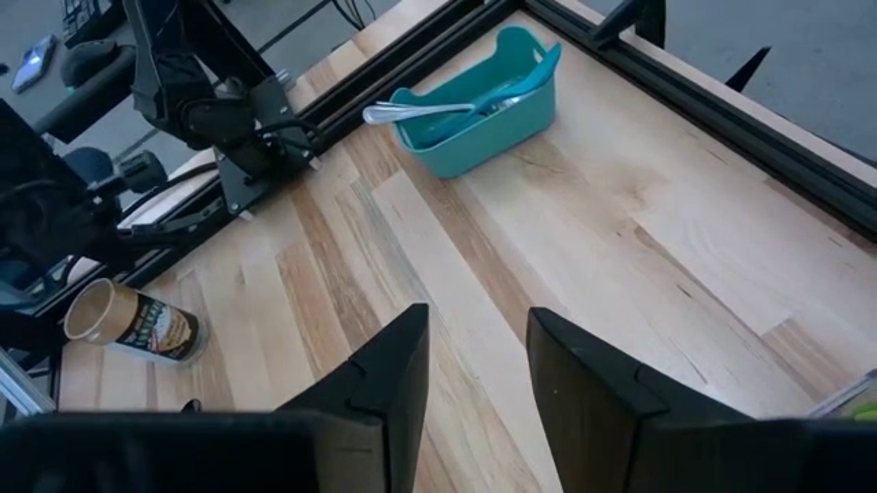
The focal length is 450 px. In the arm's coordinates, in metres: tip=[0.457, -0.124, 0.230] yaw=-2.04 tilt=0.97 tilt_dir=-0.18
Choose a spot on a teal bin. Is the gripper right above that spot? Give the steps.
Teal bin: pixel (500, 129)
Going straight down, the gripper lands at: (591, 450)
Offset right in the picture ≈ -0.031 m
Offset up in the picture ≈ 0.267 m
Picture right, in the arm's axes = (cos(yaw), sin(yaw)) = (cos(-2.04), sin(-2.04)) = (-0.452, -0.892)
Picture up, in the arm's axes = (-sin(yaw), cos(yaw)) = (0.892, -0.452)
Move = offset right × picture right + offset up × picture up = -0.031 × (-0.452, -0.892) + 0.267 × (0.892, -0.452) = (0.252, -0.093) m
Target = tip + move = (0.457, -0.124) + (0.252, -0.093) = (0.709, -0.217) m
Distance to move = √(0.252² + (-0.093)²) = 0.269 m
Lined up (within 0.02 m)? 0.269 ≥ 0.02, so no
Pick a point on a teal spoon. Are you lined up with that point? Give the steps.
Teal spoon: pixel (540, 74)
Going straight down, the gripper lands at: (591, 450)
Offset right in the picture ≈ 0.014 m, ignoring height (the point only appears left of the landing spot because of the viewpoint)
Offset up in the picture ≈ 0.289 m
Picture right, in the arm's axes = (cos(yaw), sin(yaw)) = (cos(-2.04), sin(-2.04)) = (-0.452, -0.892)
Picture up, in the arm's axes = (-sin(yaw), cos(yaw)) = (0.892, -0.452)
Move = offset right × picture right + offset up × picture up = 0.014 × (-0.452, -0.892) + 0.289 × (0.892, -0.452) = (0.251, -0.143) m
Target = tip + move = (0.457, -0.124) + (0.251, -0.143) = (0.708, -0.267) m
Distance to move = √(0.251² + (-0.143)²) = 0.289 m
Lined up (within 0.02 m)? 0.289 ≥ 0.02, so no
